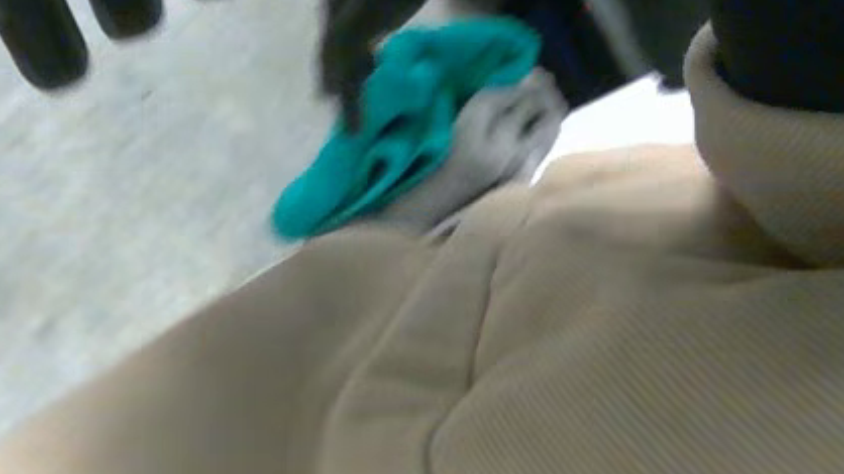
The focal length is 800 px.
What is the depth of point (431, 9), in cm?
162.4
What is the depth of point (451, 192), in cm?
55.5
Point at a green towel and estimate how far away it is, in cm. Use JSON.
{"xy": [431, 71], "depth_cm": 54.7}
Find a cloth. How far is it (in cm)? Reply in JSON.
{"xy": [507, 128], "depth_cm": 59.4}
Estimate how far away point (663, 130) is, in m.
0.517
